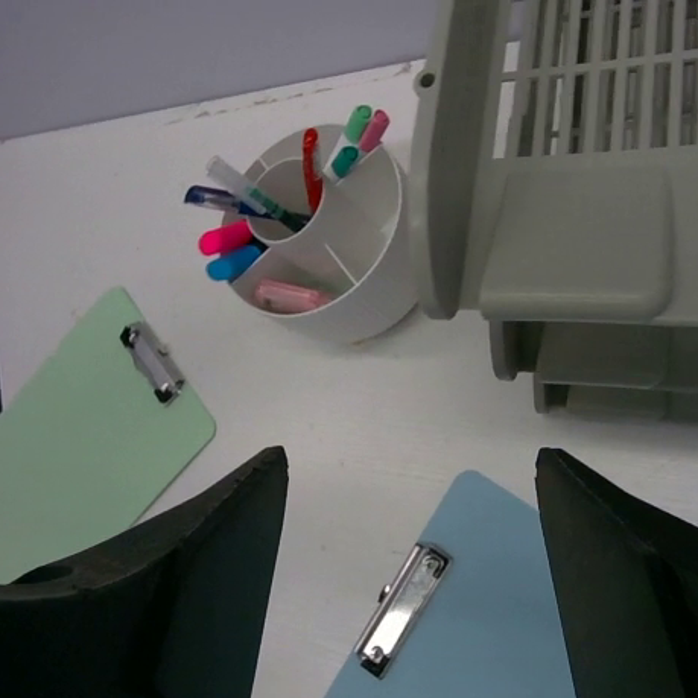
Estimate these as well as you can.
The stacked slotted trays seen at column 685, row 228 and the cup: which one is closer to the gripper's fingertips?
the stacked slotted trays
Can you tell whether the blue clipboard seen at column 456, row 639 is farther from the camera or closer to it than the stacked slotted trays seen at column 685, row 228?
farther
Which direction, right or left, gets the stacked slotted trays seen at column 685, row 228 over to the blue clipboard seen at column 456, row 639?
left
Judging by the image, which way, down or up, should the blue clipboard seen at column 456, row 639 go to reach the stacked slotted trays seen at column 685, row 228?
up
